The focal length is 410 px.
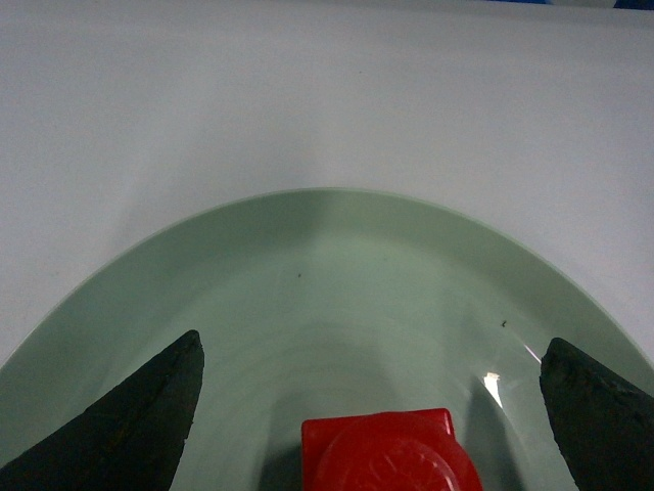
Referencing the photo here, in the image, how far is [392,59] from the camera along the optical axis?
212 mm

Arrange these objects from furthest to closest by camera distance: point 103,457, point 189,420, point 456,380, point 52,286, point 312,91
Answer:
point 312,91, point 52,286, point 456,380, point 189,420, point 103,457

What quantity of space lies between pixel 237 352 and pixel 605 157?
0.569 ft

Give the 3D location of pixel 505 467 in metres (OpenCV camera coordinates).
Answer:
(0.047, 0.057, 0.109)

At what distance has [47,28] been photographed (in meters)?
0.229

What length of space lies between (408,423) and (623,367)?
0.245ft

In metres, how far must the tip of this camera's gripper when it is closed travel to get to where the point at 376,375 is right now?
0.024

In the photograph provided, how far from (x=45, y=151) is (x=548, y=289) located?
206 millimetres

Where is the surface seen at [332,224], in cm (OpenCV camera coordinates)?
(0.0, -1.0, 13.9)

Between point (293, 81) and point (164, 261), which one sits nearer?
point (164, 261)

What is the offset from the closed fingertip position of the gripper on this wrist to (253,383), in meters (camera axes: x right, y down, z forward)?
(-0.032, 0.015, 0.019)

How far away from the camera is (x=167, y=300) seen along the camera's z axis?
5.06 inches

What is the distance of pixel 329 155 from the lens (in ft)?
0.571

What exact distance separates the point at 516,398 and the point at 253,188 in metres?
0.119

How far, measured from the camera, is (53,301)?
0.449 ft

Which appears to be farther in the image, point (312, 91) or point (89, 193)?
point (312, 91)

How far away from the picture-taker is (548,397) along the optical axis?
9.6 centimetres

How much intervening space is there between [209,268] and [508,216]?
112mm

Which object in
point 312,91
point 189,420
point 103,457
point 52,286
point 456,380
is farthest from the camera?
point 312,91

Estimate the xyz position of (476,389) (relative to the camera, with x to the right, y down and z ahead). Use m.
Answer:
(0.043, 0.039, 0.118)

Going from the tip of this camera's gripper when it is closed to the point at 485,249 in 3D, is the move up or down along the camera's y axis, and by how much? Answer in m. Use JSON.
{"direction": "up", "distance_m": 0.025}

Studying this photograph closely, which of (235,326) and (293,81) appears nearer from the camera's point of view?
(235,326)

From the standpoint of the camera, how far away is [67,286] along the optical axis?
0.140 meters

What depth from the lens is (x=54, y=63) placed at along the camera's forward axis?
0.693 feet

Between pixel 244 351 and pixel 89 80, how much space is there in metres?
0.171

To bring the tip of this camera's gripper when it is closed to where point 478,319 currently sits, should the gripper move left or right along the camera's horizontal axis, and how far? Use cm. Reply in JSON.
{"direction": "right", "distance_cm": 3.8}

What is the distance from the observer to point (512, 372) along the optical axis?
12.0cm
